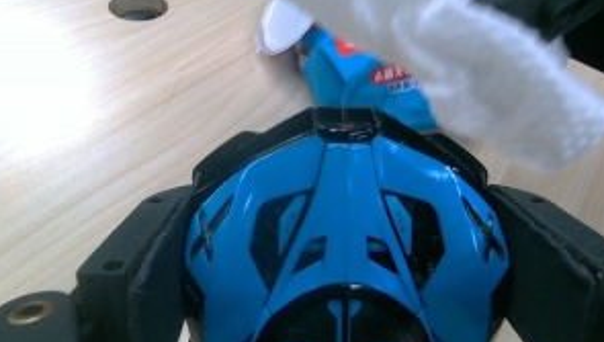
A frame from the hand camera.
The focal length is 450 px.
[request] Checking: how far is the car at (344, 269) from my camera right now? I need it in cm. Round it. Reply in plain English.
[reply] The car at (344, 269) appears at a camera distance of 7cm.
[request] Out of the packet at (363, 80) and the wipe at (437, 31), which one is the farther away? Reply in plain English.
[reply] In this photo, of the packet at (363, 80) and the wipe at (437, 31), the more distant one is the packet.
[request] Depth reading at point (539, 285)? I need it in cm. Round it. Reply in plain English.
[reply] The range from the camera to point (539, 285) is 7cm.
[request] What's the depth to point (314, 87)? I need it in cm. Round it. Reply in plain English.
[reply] The z-distance from the camera to point (314, 87) is 32cm.
